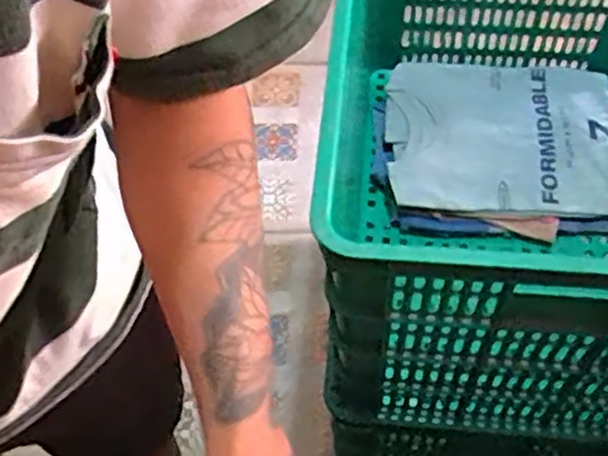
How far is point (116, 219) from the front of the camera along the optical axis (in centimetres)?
55.4

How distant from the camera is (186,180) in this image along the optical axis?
0.393m

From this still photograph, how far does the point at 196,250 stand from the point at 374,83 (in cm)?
79.4

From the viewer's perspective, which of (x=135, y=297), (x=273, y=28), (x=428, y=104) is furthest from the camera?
(x=428, y=104)

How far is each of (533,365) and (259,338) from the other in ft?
1.308

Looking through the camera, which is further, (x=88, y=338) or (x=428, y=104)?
(x=428, y=104)

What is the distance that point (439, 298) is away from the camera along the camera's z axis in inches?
24.08

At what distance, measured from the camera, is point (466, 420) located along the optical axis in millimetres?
853

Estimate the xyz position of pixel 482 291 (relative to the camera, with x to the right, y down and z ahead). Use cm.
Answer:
(15.1, 5.4, 60.5)

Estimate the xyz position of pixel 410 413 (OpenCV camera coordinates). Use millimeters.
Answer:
(129, 225, 865)

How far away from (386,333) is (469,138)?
0.455 meters

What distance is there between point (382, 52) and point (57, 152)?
0.941 m

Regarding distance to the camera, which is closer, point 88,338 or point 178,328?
point 178,328

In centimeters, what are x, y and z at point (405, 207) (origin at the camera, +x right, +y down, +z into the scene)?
(13.8, -2.7, 98.7)

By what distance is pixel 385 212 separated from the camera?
100.7 cm

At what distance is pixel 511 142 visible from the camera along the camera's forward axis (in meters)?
1.044

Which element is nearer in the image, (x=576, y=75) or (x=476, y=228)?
(x=476, y=228)

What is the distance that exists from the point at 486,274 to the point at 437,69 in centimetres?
63.0

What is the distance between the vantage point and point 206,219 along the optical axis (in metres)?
0.398

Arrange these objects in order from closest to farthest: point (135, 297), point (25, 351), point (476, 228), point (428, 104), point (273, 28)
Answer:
point (273, 28) < point (25, 351) < point (135, 297) < point (476, 228) < point (428, 104)

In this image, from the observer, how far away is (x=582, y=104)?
1.050 meters

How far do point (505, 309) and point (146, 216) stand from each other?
0.333 metres

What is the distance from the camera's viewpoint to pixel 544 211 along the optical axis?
98.7 cm
